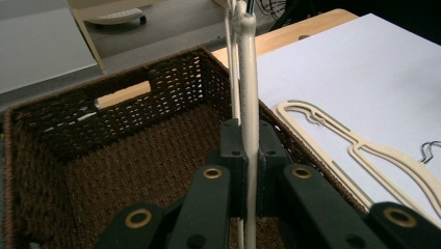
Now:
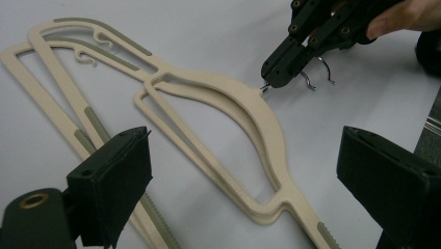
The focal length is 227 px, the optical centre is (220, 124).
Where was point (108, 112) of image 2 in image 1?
[337, 156]
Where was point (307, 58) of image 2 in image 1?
moved
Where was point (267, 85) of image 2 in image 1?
[425, 159]
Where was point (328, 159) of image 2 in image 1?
out of view
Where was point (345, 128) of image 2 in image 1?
out of view
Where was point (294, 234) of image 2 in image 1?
out of view
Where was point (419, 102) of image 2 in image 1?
out of view
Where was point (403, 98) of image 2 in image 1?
out of view
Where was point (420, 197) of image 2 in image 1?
on the gripper
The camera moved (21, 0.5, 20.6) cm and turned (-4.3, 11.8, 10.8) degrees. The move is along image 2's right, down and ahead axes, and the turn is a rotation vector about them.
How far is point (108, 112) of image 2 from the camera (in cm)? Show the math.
Same point in image 1: (337, 156)
Lens distortion: small
Corrected for the turn = (337, 156) rotated by (4.3, -11.8, -10.8) degrees = (285, 121)
Disparity in x = 285 - 108 = 177 px
Pixels from centre = 285 - 220 = 65 px
Depth = (focal length · move right - pixels from centre · move ahead) / disparity = (227 · 21 - 65 · 20.6) / 177 = (4767 - 1339) / 177 = 3428 / 177 = 19.4 cm
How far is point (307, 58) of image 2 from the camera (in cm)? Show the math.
Same point in image 1: it moved, so can't triangulate
Depth by eye ≈ 18.7 cm
